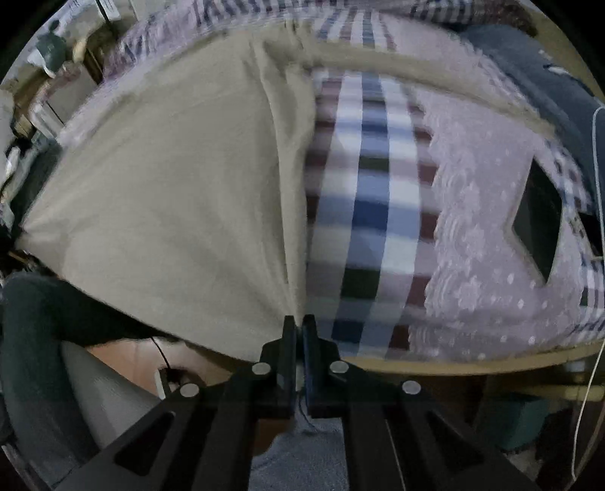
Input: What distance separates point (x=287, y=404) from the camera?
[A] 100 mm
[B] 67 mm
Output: B
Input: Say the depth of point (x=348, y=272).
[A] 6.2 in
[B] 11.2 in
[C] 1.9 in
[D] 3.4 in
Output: A
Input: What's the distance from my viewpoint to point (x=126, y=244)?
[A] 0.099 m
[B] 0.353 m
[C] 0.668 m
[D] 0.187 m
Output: D
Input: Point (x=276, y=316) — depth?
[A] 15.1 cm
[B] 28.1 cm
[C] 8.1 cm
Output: A
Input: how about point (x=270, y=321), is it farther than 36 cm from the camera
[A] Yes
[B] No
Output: B
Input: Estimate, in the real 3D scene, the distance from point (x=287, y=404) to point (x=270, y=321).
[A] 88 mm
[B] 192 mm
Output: A
